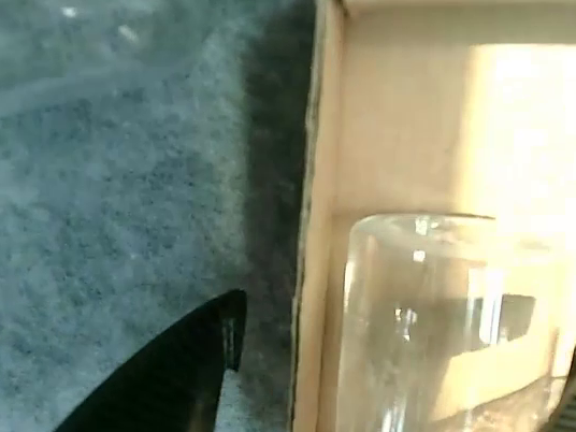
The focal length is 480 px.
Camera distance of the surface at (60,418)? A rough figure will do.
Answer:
Approx. 0.17 metres.
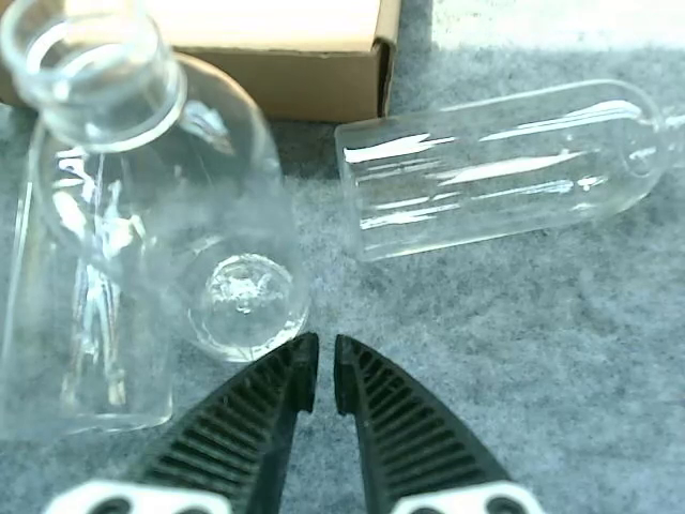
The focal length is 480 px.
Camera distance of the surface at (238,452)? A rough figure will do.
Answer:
Approx. 0.09 metres.
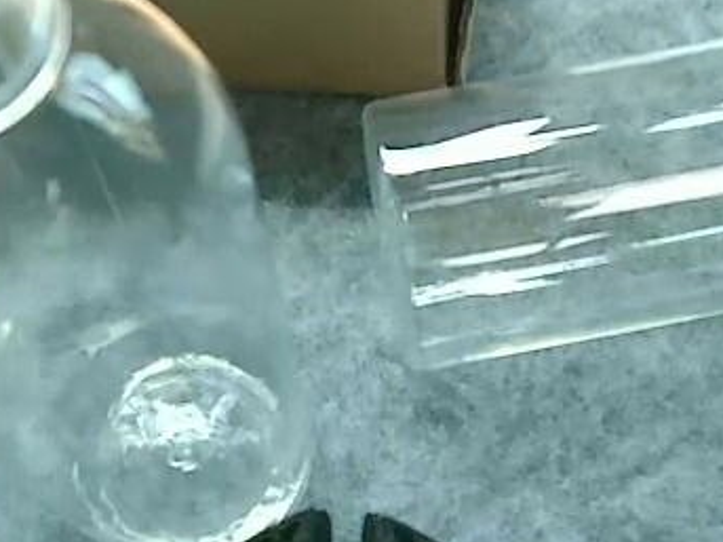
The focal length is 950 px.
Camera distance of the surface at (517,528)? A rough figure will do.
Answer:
Approx. 0.15 metres.
